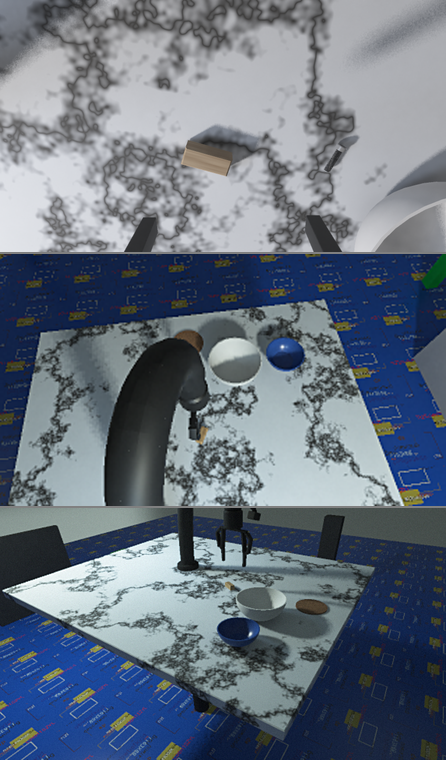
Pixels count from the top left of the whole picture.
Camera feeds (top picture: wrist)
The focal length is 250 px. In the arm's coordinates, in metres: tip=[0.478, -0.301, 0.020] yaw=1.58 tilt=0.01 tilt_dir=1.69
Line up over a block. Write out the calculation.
Block: at (207, 158)
Spot straight below the gripper: (228, 162)
Offset right in the image ≈ -0.017 m
Offset up in the image ≈ 0.004 m
Image right, in the arm's axes = (cos(yaw), sin(yaw)) = (cos(1.58), sin(1.58)) = (-0.009, 1.000)
Image up, in the arm's axes = (-sin(yaw), cos(yaw)) = (-1.000, -0.009)
Move = offset right × image right + offset up × image up = -0.017 × (-0.009, 1.000) + 0.004 × (-1.000, -0.009) = (-0.004, -0.017) m
Goal = tip + move = (0.478, -0.301) + (-0.004, -0.017) = (0.474, -0.318) m
Length of the move = √((-0.004)² + (-0.017)²) = 0.017 m
Lined up before moving (within 0.02 m)? 0.017 < 0.02, so yes
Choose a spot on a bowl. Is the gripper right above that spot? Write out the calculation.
Bowl: at (413, 230)
Spot straight below the gripper: (228, 162)
Offset right in the image ≈ 0.184 m
Offset up in the image ≈ -0.087 m
Image right, in the arm's axes = (cos(yaw), sin(yaw)) = (cos(1.58), sin(1.58)) = (-0.009, 1.000)
Image up, in the arm's axes = (-sin(yaw), cos(yaw)) = (-1.000, -0.009)
Move = offset right × image right + offset up × image up = 0.184 × (-0.009, 1.000) + (-0.087) × (-1.000, -0.009) = (0.085, 0.185) m
Goal = tip + move = (0.478, -0.301) + (0.085, 0.185) = (0.563, -0.116) m
Length of the move = √(0.085² + 0.185²) = 0.204 m
Lined up (within 0.02 m)? 0.204 ≥ 0.02, so no
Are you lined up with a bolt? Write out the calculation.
Bolt: at (335, 157)
Spot straight below the gripper: (228, 162)
Offset right in the image ≈ 0.096 m
Offset up in the image ≈ -0.003 m
Image right, in the arm's axes = (cos(yaw), sin(yaw)) = (cos(1.58), sin(1.58)) = (-0.009, 1.000)
Image up, in the arm's axes = (-sin(yaw), cos(yaw)) = (-1.000, -0.009)
Move = offset right × image right + offset up × image up = 0.096 × (-0.009, 1.000) + (-0.003) × (-1.000, -0.009) = (0.002, 0.096) m
Goal = tip + move = (0.478, -0.301) + (0.002, 0.096) = (0.480, -0.205) m
Length of the move = √(0.002² + 0.096²) = 0.096 m
Lined up (within 0.02 m)? 0.096 ≥ 0.02, so no
